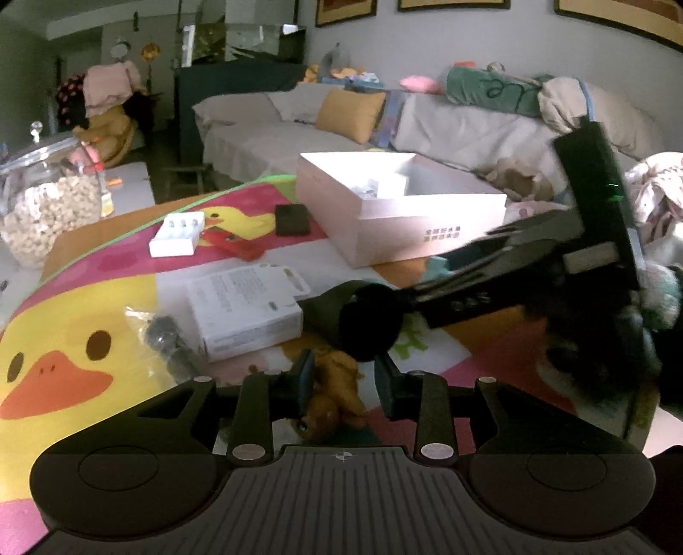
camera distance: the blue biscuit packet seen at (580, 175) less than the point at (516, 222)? blue biscuit packet not visible
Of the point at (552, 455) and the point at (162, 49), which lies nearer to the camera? the point at (552, 455)
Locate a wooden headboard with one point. no wooden headboard in this image
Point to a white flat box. (247, 308)
